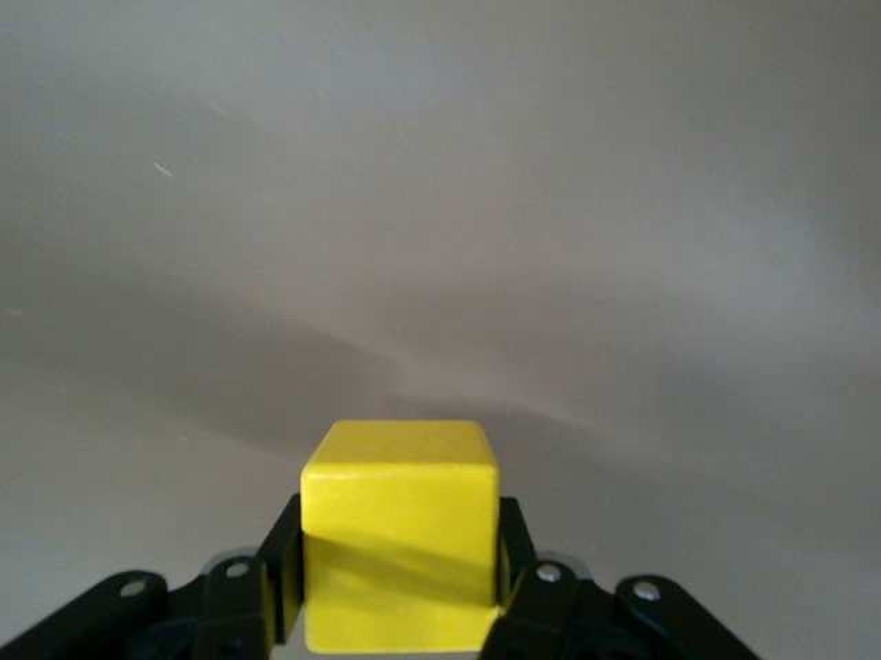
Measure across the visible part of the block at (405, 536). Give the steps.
Real span ≈ 4.9 cm
Endpoints: (304, 536), (496, 536)
Span in the image = 496 − 304 = 192 px
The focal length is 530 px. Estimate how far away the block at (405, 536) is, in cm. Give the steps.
Distance from the camera = focal length × real span / span in the image = 530 × 4.9 / 192 = 13.5 cm
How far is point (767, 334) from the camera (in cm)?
22.7
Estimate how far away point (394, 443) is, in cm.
15.8
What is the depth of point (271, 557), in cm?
12.4
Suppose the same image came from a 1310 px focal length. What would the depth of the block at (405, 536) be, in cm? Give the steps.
Distance from the camera = focal length × real span / span in the image = 1310 × 4.9 / 192 = 33.4 cm
